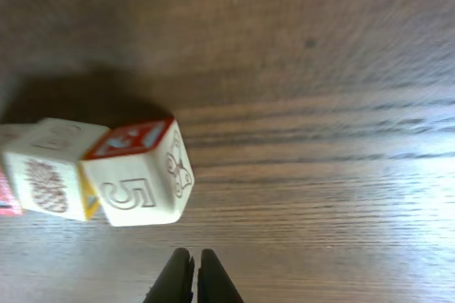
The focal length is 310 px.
Query: If air were blown at the end block at (140, 184) from the outside inward toward the photo's middle, which way would the end block at (140, 184) be pushed, left or right? Answer in JSON.
Result: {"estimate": "right"}
Query: In an unmirrored copy of the camera image, which side of the end block at (140, 184) would the neighbour at (48, 174) appear on: left or right? Answer in JSON.
Result: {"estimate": "left"}
